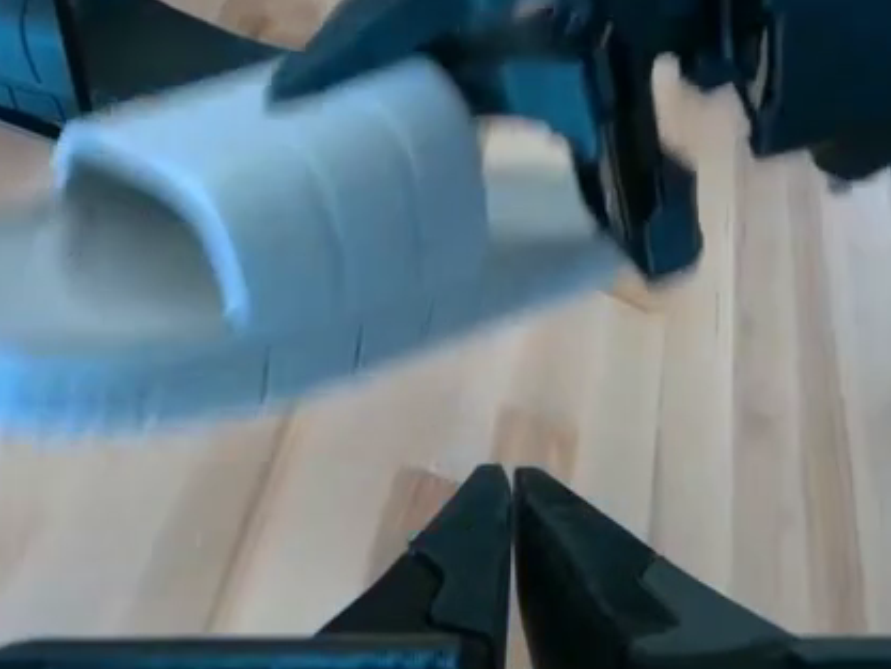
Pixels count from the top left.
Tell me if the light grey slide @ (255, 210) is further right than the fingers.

No.

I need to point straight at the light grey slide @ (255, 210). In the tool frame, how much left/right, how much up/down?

4.9 centimeters left, 3.9 centimeters up.

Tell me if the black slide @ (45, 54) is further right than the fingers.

No.

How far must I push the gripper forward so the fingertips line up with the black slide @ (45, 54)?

25.0 centimeters.

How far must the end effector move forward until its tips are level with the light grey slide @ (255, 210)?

4.6 centimeters.

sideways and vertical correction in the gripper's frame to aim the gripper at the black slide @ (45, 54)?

19.7 centimeters left, 8.7 centimeters up.

